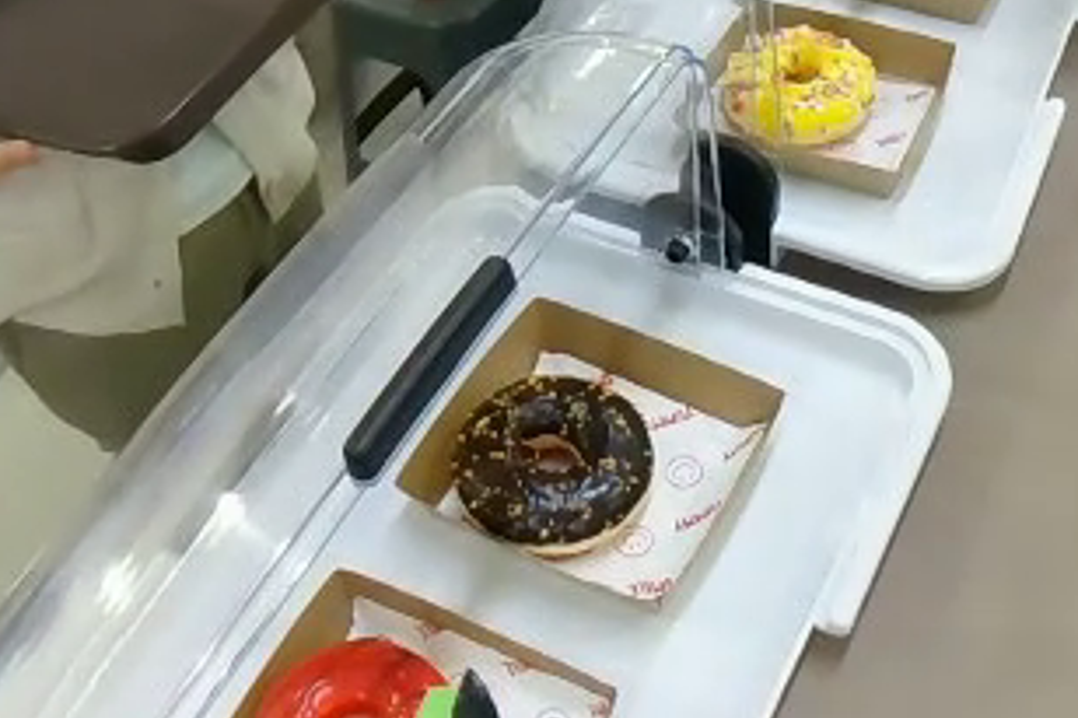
Prompt: 50 mm: is the dark sprinkled donut located at (554, 457) wider than that? Format: JSON
Response: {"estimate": true}

Prompt: Which is the more faraway one, the yellow donut located at (796, 89) or the red donut located at (344, 691)? Format: JSON
Response: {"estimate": "yellow donut"}

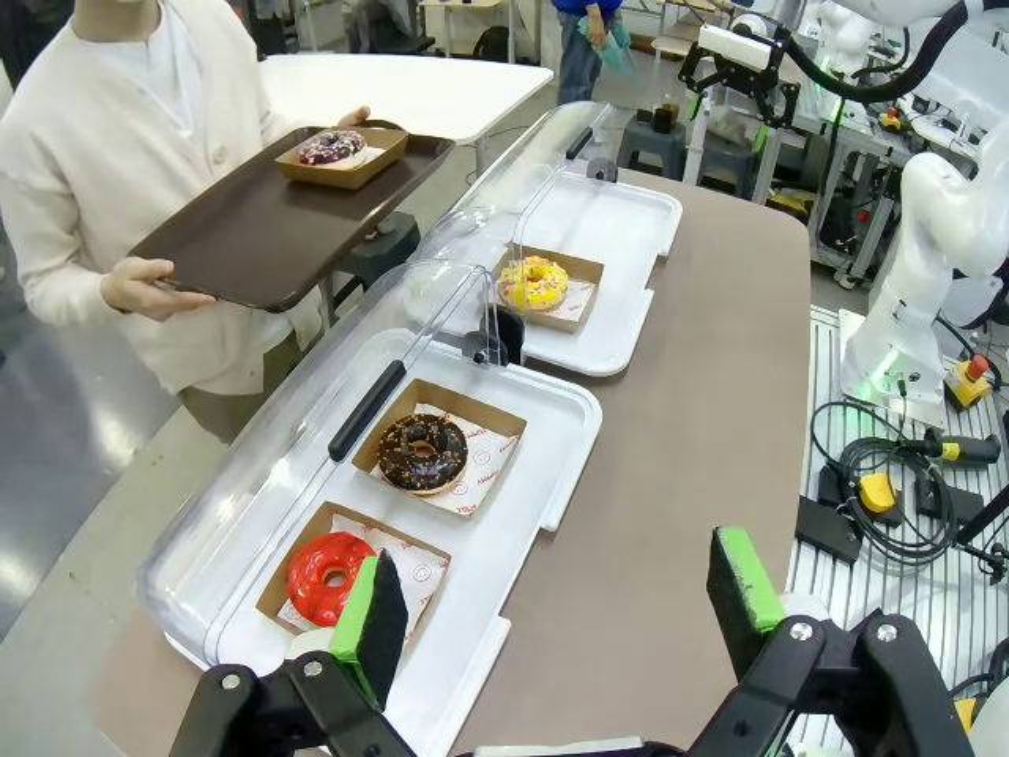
Prompt: 200 mm: is the chocolate donut located at (421, 450) wider than that? Format: JSON
Response: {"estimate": false}

Prompt: Which is the more faraway one, the red donut located at (335, 552) or the yellow donut located at (533, 283)? Format: JSON
Response: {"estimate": "yellow donut"}

